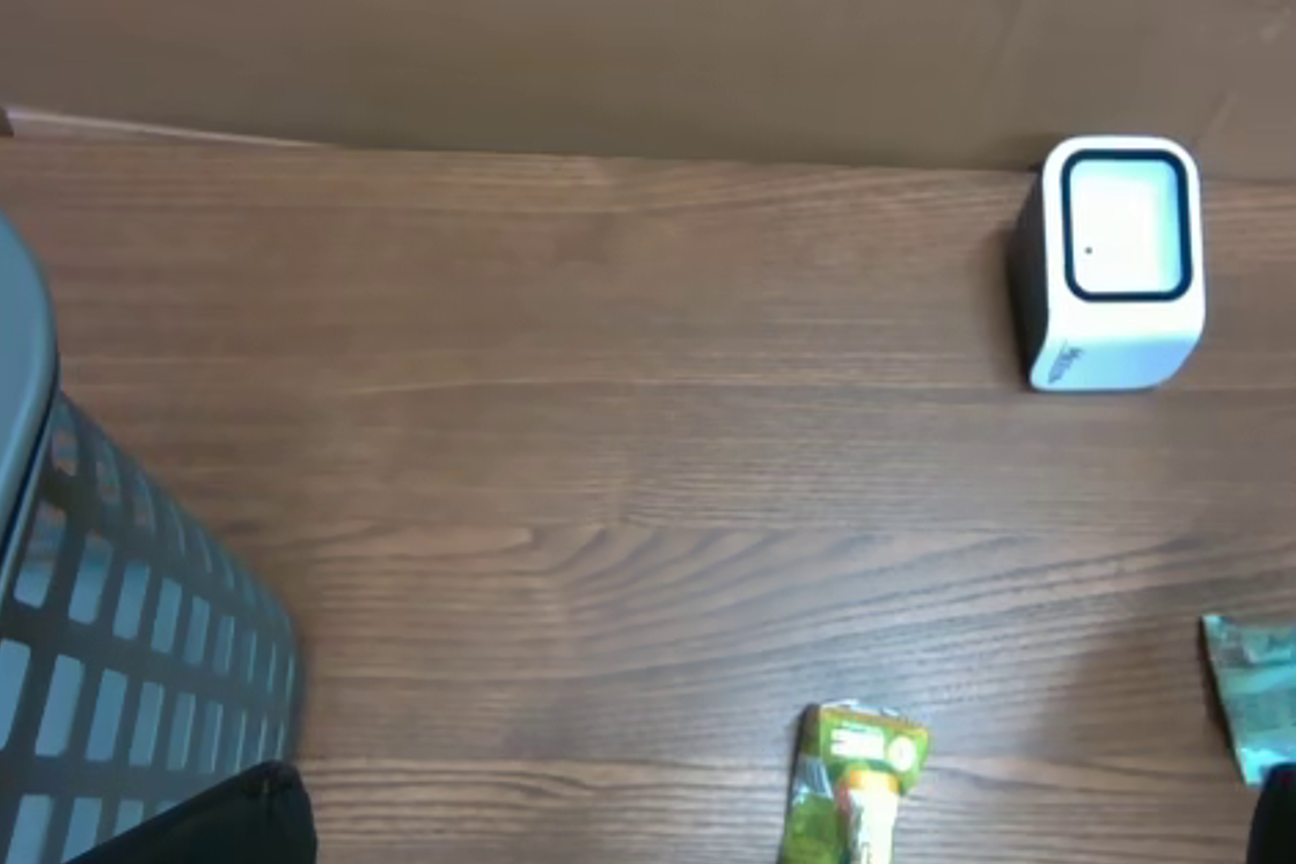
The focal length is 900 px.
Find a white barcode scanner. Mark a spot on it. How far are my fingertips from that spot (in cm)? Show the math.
Where the fingertips would meet: at (759, 815), depth ≈ 9.5 cm
White barcode scanner: at (1107, 232), depth ≈ 48.6 cm
Forward = object depth − fingertip depth = 48.6 − 9.5 = 39.1 cm
Right of the fingertips ≈ 18.6 cm
Down from the fingertips ≈ -17.9 cm
Straight-line distance = √(forward² + right² + down²) = √(39.1² + 18.6² + (-17.9)²) = 46.9 cm
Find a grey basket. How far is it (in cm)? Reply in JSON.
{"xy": [92, 675], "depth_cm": 25.9}
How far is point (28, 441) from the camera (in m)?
0.197
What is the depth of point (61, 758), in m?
0.246
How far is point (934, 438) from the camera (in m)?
0.519
